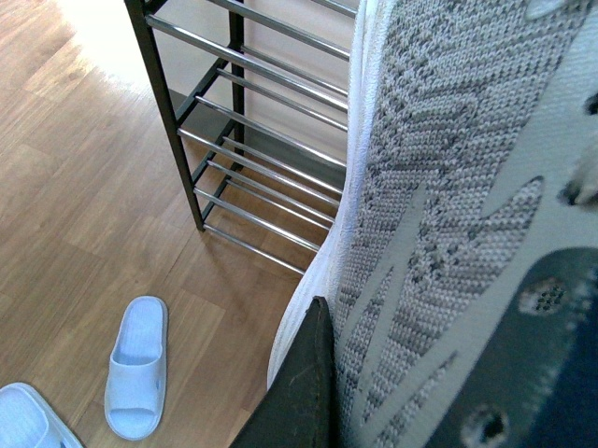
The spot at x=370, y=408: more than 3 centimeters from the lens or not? yes
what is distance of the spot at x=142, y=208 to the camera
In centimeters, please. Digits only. 72.6
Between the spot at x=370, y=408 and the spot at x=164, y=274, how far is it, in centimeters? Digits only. 66.7
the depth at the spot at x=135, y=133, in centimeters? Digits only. 79.7
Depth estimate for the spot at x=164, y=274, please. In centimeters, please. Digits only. 67.7
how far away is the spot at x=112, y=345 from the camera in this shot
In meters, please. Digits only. 0.614
